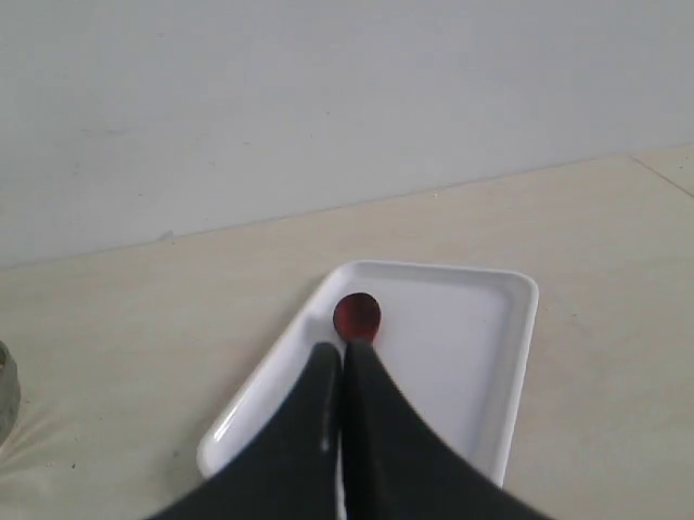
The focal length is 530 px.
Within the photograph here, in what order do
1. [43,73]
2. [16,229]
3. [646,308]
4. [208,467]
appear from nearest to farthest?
[208,467]
[646,308]
[43,73]
[16,229]

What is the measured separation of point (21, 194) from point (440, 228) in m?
0.502

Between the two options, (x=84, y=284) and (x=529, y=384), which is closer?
(x=529, y=384)

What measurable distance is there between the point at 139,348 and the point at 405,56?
1.333 feet

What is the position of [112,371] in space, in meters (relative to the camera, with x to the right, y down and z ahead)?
(-0.203, 0.117, 0.470)

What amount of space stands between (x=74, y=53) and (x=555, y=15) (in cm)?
51.6

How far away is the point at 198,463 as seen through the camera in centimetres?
35.9

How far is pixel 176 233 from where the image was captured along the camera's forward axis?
68.8 cm

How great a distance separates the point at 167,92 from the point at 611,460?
539 millimetres

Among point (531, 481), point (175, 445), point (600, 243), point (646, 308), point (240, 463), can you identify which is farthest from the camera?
point (600, 243)

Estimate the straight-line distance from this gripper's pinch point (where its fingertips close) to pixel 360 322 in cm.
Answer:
32.9

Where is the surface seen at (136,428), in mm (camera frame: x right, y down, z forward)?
(-157, 144, 406)

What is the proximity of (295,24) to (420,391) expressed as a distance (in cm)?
39.7

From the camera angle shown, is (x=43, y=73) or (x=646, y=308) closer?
(x=646, y=308)

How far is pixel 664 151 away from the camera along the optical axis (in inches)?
26.38

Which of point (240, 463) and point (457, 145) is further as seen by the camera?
point (457, 145)

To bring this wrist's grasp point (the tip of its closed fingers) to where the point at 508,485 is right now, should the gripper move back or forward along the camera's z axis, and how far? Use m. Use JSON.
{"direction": "forward", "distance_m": 0.194}

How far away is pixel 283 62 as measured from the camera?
58.8cm

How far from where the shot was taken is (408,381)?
15.70 inches

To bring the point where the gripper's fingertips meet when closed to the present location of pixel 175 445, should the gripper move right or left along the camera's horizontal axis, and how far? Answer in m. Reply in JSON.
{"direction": "left", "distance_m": 0.121}

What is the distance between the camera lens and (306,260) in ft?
1.911

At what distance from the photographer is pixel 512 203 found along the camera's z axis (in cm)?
61.8

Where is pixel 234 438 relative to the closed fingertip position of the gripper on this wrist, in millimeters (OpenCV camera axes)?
(-77, 111, 261)

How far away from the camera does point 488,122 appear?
2.088 feet

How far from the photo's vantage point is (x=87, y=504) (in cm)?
35.4

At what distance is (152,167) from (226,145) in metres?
0.094

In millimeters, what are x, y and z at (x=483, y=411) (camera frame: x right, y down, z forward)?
(94, 118, 364)
